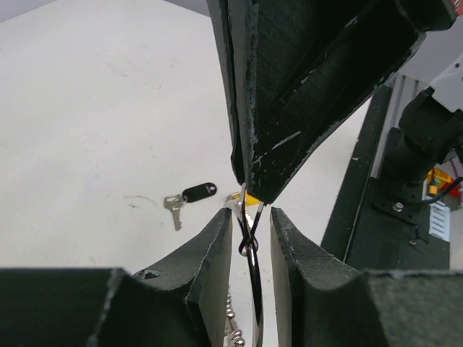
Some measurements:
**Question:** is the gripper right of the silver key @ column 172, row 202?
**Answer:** yes

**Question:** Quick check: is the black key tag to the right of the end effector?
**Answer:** no

